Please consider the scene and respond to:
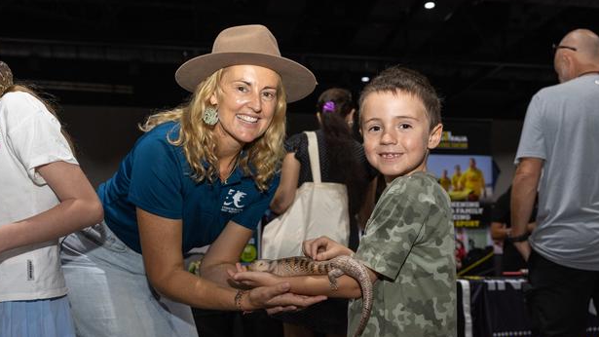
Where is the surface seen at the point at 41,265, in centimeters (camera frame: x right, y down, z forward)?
(-75, 28, 170)

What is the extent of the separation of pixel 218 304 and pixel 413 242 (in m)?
0.70

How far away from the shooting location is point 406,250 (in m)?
1.68

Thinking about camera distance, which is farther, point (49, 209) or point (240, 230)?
point (240, 230)

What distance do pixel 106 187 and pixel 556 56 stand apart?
261 cm

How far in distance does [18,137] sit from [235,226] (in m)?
0.97

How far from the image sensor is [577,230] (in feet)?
9.70

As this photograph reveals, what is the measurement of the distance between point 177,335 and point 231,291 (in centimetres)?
39

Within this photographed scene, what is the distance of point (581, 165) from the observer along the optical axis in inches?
118

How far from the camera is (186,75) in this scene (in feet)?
7.37

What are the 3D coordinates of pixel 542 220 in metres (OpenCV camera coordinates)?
(1.30, 0.28, 3.11)

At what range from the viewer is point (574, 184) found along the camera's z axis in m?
3.01

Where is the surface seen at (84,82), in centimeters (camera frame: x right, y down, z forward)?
(-465, -186, 1260)

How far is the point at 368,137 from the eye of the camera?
1.92m

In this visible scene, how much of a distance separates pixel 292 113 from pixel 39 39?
19.9 ft

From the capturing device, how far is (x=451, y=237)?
1.81m

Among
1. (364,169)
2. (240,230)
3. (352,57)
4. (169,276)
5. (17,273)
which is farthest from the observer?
(352,57)

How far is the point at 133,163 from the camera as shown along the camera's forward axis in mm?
2060

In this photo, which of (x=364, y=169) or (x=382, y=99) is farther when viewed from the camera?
(x=364, y=169)

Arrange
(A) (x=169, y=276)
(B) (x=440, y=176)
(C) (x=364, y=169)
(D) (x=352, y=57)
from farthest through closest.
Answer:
(D) (x=352, y=57)
(B) (x=440, y=176)
(C) (x=364, y=169)
(A) (x=169, y=276)

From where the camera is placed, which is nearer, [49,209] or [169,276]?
[49,209]

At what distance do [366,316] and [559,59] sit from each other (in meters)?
2.39

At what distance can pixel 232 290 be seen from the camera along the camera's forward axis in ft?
6.47
